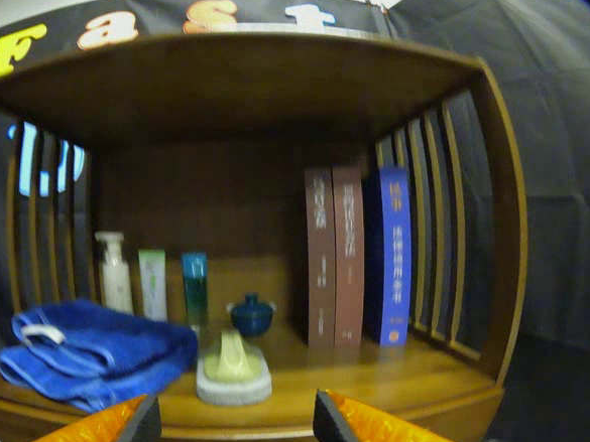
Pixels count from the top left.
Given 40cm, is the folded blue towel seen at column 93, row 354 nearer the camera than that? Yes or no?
Yes
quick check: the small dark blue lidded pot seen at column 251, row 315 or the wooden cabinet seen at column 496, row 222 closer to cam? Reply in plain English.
The wooden cabinet is closer.
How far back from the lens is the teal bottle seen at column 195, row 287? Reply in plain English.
It's 47.1cm away.
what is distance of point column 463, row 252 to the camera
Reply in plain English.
I'd say 36.2cm.
